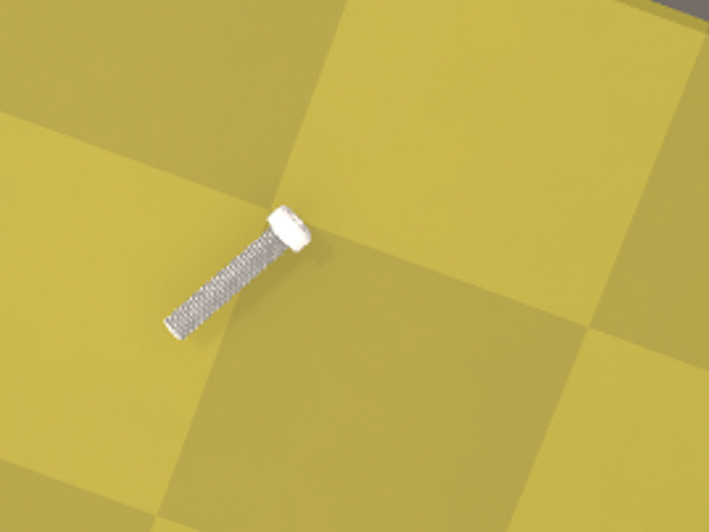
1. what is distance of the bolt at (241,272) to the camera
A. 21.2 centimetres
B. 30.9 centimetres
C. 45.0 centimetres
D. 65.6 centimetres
B
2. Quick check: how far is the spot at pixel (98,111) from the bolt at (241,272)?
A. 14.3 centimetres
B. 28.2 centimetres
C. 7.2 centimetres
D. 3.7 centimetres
D
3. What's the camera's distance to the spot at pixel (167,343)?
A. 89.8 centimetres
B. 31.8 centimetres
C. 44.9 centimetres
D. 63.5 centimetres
B
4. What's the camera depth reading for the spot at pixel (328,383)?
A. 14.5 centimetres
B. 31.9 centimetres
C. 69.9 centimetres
B
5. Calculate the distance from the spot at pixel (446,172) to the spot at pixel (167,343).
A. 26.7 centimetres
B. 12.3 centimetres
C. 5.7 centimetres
C
